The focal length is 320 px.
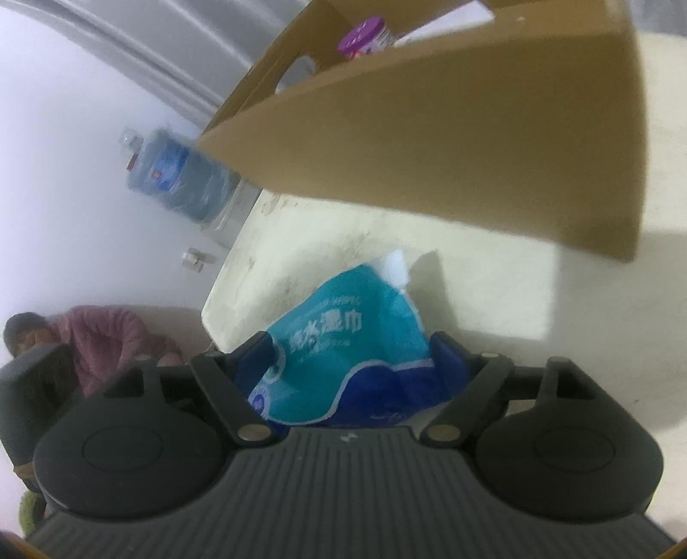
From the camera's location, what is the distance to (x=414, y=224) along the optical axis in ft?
0.720

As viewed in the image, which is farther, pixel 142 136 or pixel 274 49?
pixel 142 136

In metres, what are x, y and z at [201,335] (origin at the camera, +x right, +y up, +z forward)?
(-0.696, -0.341, 1.395)

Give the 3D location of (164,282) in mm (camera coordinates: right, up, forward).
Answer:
(-798, -81, 1234)

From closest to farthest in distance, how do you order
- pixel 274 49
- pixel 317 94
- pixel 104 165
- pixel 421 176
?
pixel 317 94, pixel 421 176, pixel 274 49, pixel 104 165

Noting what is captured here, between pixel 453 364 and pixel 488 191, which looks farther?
pixel 488 191

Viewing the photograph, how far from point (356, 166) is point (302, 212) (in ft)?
0.484

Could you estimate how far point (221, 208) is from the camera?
1192 mm

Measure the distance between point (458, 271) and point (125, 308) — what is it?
4.166ft

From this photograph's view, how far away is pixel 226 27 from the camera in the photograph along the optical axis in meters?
0.478

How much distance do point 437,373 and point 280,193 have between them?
31.1cm

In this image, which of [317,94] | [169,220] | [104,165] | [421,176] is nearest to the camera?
[317,94]

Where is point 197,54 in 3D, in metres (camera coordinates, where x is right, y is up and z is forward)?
(-0.324, 0.452, 0.527)

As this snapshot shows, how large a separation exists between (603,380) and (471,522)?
122 millimetres

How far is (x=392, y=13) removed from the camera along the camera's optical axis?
1.090 ft

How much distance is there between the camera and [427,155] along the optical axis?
0.135 m

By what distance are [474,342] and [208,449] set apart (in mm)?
145

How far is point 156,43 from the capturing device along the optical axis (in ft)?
1.601

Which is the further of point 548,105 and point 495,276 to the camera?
point 495,276

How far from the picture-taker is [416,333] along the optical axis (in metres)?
0.122

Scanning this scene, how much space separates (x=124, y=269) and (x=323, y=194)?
1204 mm

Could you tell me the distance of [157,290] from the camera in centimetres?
121.5

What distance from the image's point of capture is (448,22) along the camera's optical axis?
0.221 meters
